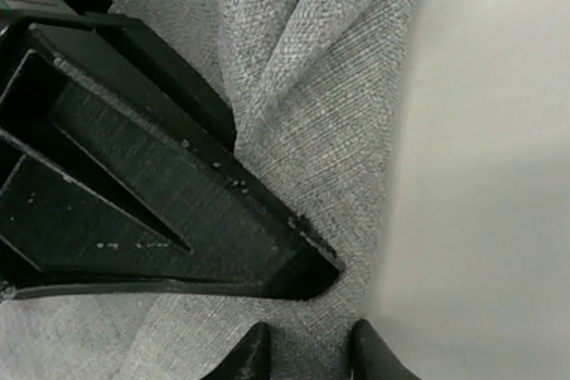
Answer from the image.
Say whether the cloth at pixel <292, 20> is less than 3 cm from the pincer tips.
No
